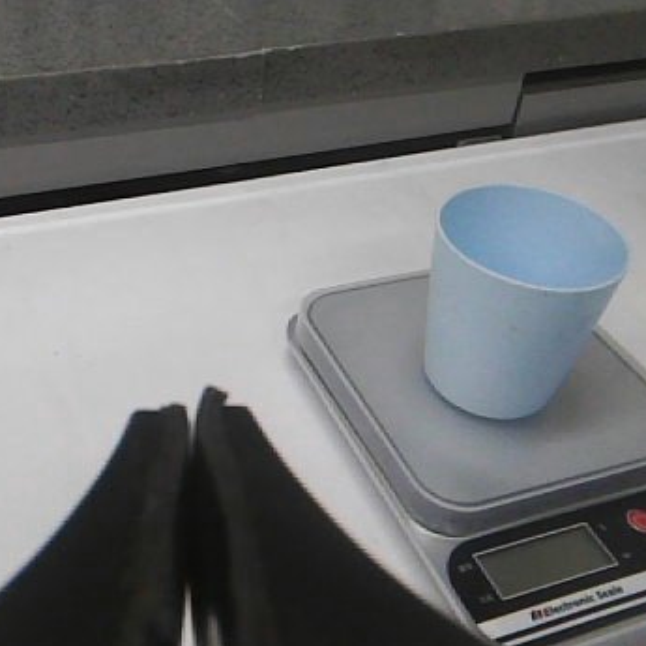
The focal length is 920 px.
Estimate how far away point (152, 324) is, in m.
0.507
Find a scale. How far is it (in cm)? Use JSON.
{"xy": [575, 532], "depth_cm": 37.9}
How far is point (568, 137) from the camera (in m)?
0.699
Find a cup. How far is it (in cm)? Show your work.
Pixel: (530, 264)
Edge pixels: (451, 403), (556, 193)
Size in the image = sqrt((556 - 451)^2 + (403 - 193)^2) = 235 px
Physical size ≈ 10.3 cm
Depth = focal length * physical size / size in the image = 920 * 10.3 / 235 = 40.3 cm
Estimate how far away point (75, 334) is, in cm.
49.9
